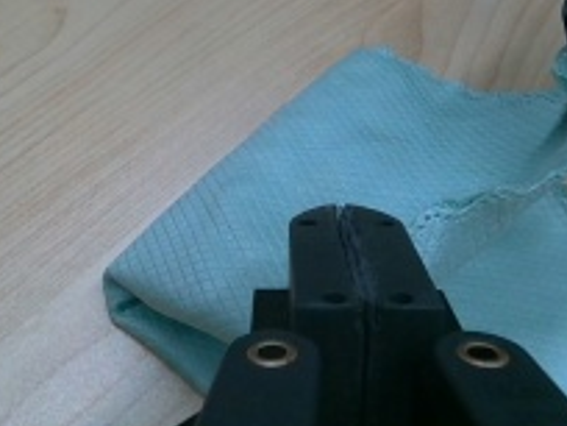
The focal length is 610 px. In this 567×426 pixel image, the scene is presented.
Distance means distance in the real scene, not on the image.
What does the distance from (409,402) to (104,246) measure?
0.403ft

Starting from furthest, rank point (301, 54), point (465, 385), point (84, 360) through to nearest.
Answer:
point (301, 54) > point (84, 360) > point (465, 385)

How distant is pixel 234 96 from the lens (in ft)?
0.718

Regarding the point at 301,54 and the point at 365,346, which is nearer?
the point at 365,346

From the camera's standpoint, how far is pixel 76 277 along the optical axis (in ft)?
0.558

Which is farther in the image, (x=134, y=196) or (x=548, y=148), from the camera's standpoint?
(x=134, y=196)

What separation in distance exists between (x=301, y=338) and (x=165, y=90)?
0.527ft

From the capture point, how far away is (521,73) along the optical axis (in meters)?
0.243

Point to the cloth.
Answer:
(304, 168)

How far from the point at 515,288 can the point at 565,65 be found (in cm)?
6.7

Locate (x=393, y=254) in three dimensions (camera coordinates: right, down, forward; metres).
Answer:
(0.017, 0.006, 0.091)

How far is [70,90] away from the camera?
211mm

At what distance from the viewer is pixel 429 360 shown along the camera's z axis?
0.231 ft

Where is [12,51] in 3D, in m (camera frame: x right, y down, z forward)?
(-0.099, -0.059, 0.219)

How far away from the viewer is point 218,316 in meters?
0.130

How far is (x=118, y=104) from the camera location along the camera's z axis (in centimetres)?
21.0

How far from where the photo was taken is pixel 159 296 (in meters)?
0.153

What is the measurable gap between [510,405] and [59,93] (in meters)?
0.190
